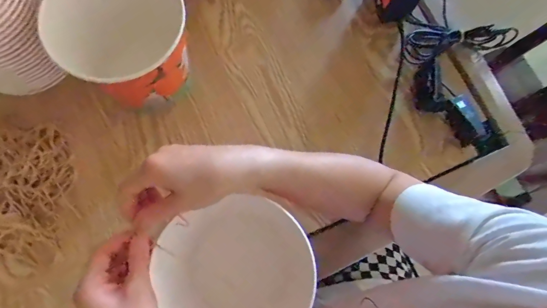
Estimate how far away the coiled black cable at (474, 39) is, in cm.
54.4
